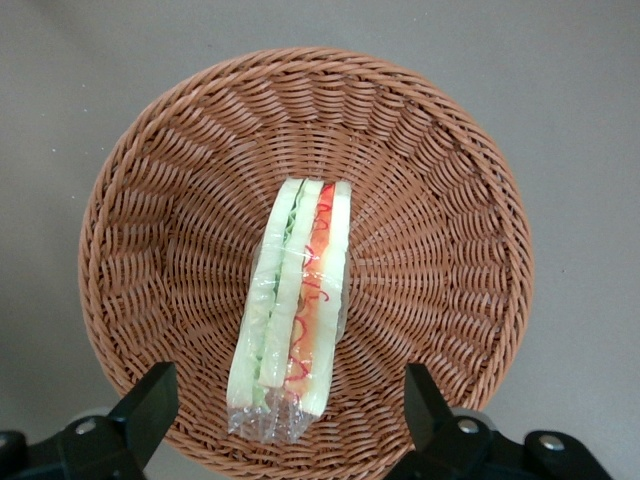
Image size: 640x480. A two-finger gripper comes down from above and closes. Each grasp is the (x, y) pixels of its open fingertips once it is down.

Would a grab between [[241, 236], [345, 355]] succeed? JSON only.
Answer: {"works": false, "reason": "slips"}

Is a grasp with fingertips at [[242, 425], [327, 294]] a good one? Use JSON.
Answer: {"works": false, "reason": "slips"}

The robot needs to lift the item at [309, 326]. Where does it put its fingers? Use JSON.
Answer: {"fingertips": [[229, 285], [359, 303]]}

